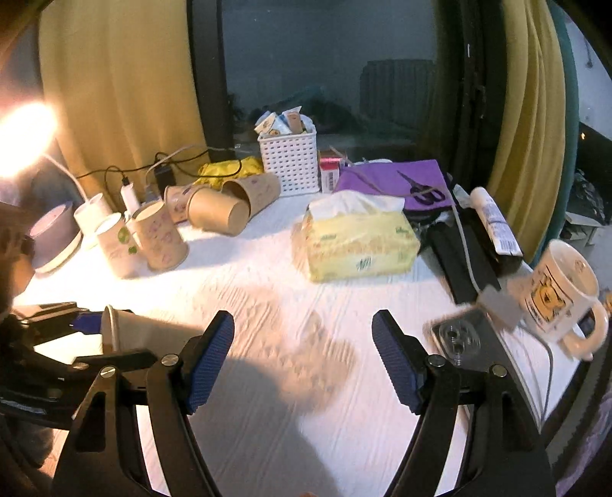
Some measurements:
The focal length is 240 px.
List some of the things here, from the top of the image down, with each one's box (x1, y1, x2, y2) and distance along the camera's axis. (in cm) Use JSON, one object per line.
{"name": "white plastic basket", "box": [258, 131, 320, 197], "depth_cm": 38.6}
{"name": "yellow plastic bag", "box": [194, 156, 264, 190], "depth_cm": 41.7}
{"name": "purple folder", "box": [334, 160, 452, 211], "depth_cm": 35.8}
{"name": "black scissors", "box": [397, 171, 446, 206], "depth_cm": 33.3}
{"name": "white tube", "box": [470, 187, 523, 257], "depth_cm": 21.6}
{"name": "yellow tissue pack", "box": [302, 211, 420, 282], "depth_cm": 23.2}
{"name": "smartphone", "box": [431, 308, 538, 420], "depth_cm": 16.6}

